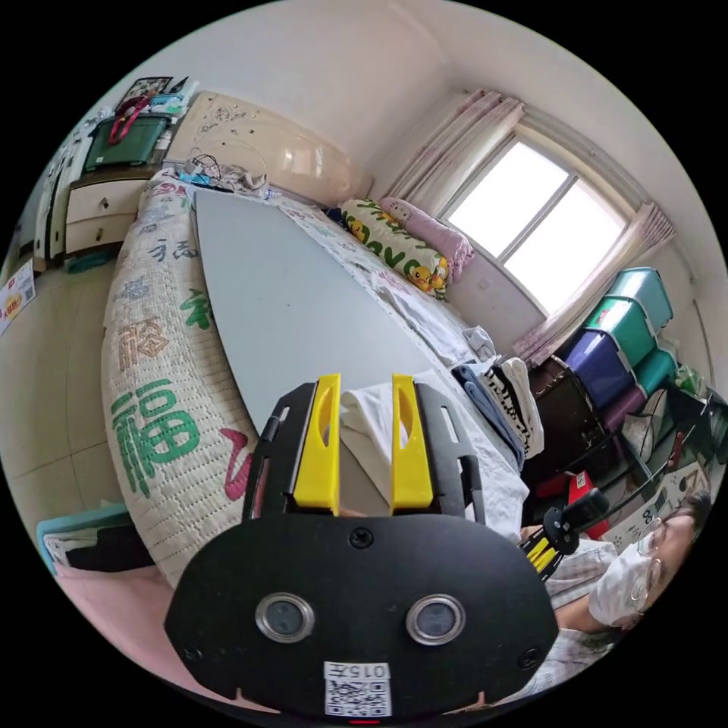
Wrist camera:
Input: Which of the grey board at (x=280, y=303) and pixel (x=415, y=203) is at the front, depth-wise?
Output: the grey board at (x=280, y=303)
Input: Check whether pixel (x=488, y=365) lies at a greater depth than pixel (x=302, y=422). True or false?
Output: true
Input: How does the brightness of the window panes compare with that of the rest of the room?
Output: The window panes are overexposed and appear almost pure white, whereas the rest of the room is more moderately lit.
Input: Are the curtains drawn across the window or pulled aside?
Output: The curtains are pulled aside, leaving the window panes largely uncovered.
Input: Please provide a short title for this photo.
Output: Robotic Gripper in a Bedroom
